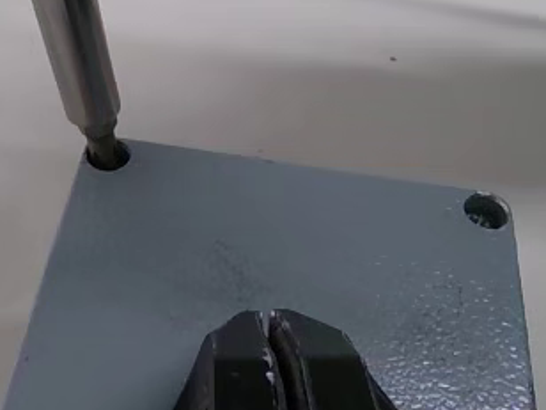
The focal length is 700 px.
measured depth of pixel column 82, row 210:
11.3 cm
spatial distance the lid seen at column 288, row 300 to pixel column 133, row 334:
2.4 cm
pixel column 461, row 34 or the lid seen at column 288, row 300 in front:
the lid seen at column 288, row 300
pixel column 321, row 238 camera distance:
11.7 cm
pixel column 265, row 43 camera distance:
23.7 cm
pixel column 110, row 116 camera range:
11.3 cm
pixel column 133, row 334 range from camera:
10.1 cm
